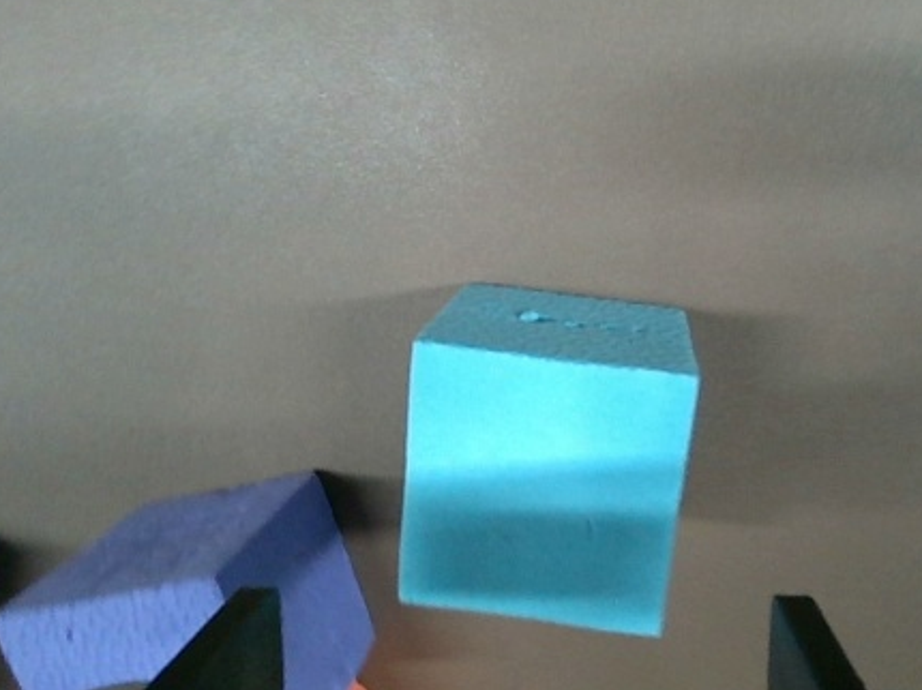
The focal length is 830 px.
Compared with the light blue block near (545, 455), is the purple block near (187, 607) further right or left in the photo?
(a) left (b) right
a
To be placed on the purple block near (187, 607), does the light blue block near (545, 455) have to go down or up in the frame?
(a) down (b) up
a
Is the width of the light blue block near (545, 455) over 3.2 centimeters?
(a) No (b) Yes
b
